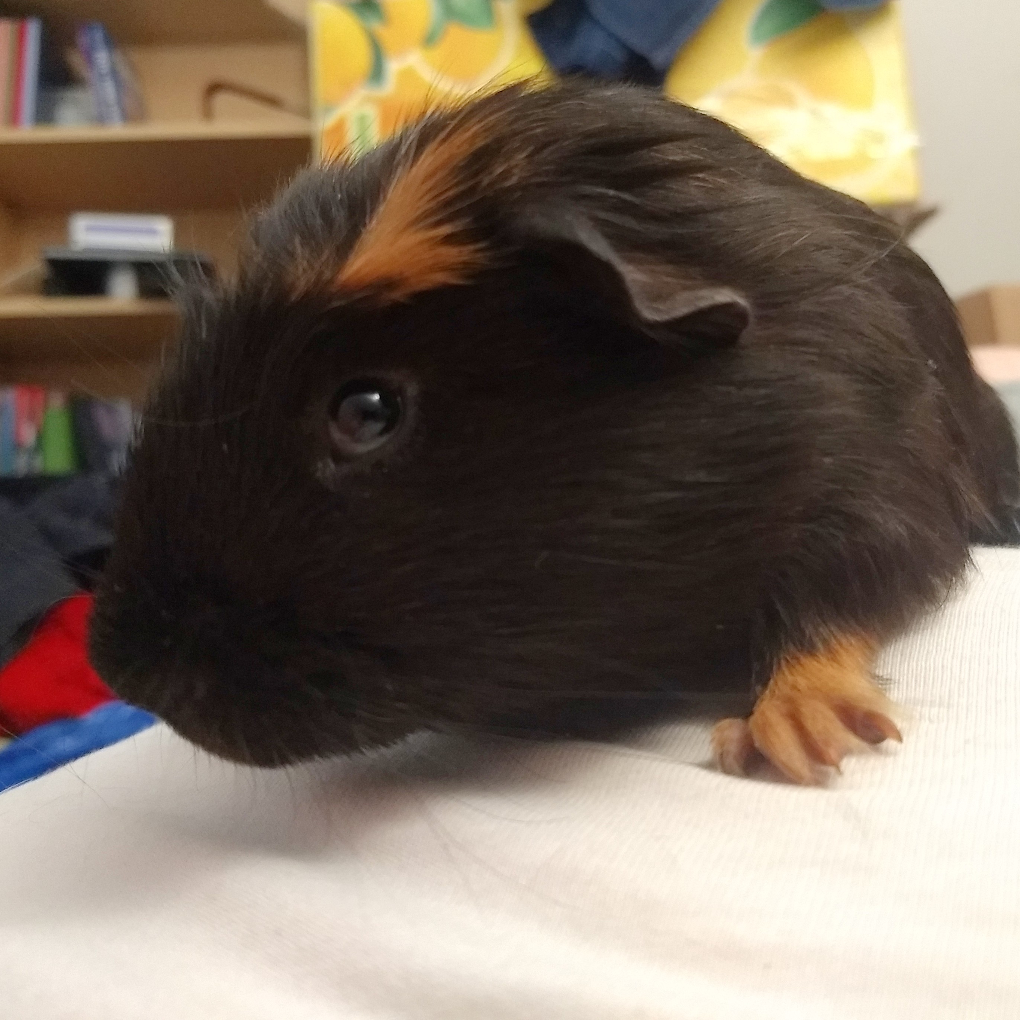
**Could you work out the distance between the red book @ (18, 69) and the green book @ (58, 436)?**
Roughly 0.78 metres.

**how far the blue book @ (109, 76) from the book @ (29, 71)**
Roughly 0.17 metres.

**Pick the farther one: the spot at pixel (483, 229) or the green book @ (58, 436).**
The green book @ (58, 436).

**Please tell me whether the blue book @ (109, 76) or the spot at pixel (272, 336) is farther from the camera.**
The blue book @ (109, 76).

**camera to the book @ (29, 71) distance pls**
Roughly 3.09 metres.

